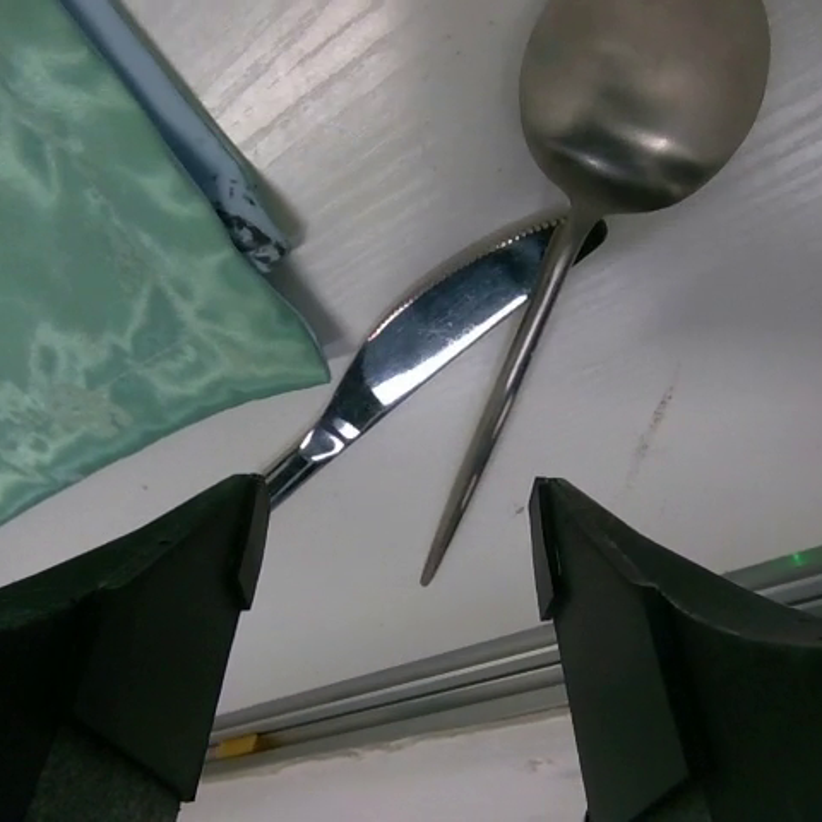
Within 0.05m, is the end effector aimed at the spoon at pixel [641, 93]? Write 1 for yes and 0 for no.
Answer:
0
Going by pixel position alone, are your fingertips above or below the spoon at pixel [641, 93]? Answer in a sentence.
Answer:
In the camera image, the fingertips are below the spoon at pixel [641, 93].
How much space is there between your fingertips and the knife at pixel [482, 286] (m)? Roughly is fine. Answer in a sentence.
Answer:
The gap is 0.06m.
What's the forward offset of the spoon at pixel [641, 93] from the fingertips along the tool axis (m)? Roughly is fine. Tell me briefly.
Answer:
0.06m along the approach axis.
